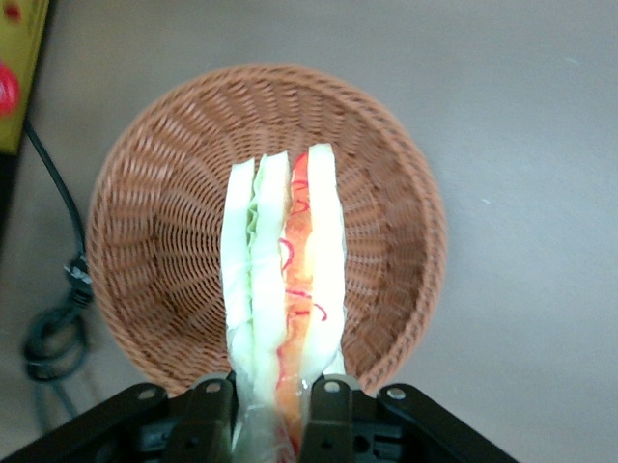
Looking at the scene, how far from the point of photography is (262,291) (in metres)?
0.137

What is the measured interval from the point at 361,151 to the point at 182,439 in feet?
0.895

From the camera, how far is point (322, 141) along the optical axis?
1.096 feet

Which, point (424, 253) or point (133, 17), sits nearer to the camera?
point (424, 253)

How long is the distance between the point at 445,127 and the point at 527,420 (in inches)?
11.29

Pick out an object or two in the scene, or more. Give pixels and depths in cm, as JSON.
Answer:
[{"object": "basket", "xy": [165, 232], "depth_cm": 34.8}, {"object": "sandwich", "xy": [282, 271], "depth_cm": 14.1}]

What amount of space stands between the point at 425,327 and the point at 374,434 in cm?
20.4

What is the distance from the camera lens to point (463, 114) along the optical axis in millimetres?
338

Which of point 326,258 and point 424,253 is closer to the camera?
point 326,258

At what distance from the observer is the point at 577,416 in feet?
1.150

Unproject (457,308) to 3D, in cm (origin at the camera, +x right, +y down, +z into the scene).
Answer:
(13.7, 6.7, 35.1)

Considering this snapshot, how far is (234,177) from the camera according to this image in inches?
7.10

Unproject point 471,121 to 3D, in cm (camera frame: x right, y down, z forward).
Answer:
(14.5, -10.5, 33.8)

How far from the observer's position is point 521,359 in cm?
35.0

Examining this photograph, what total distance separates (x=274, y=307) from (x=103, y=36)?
1.183ft

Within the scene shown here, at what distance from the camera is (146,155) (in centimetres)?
31.9

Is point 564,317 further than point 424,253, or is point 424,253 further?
point 564,317

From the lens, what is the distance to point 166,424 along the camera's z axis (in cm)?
10.5
